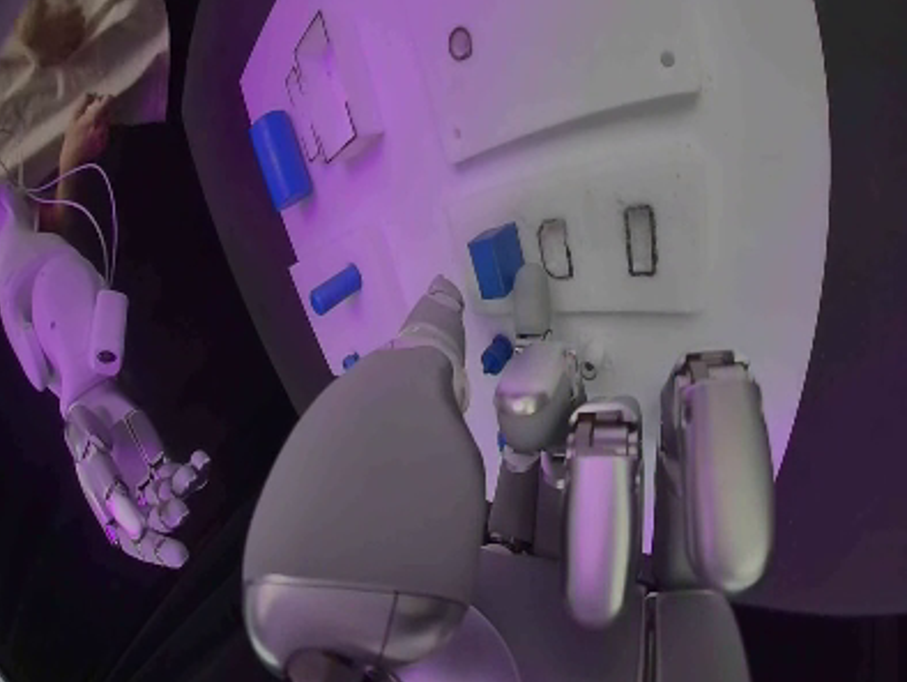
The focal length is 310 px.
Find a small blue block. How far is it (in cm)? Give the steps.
Position in the image: (493, 261)
Opposite edges: (472, 268), (522, 257)
Size in the image = √((522 − 472)² + (268 − 257)²) = 51 px
Physical size ≈ 2.3 cm
Depth = focal length × physical size / size in the image = 310 × 2.3 / 51 = 14.0 cm
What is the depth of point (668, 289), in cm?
11.2
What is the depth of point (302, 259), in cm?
26.6
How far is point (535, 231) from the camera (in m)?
0.14
